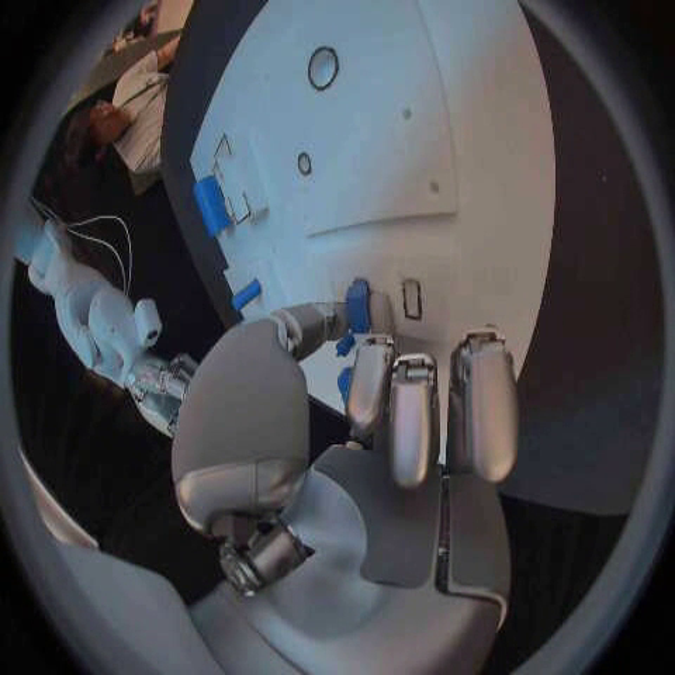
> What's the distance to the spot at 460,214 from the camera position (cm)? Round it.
8
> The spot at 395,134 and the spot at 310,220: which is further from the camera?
spot at 310,220
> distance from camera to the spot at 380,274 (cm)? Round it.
12
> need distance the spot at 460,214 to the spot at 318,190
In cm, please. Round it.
9
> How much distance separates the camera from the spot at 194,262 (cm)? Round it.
43
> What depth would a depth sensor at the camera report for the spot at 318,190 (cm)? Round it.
11
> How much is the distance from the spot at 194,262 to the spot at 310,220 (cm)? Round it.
49
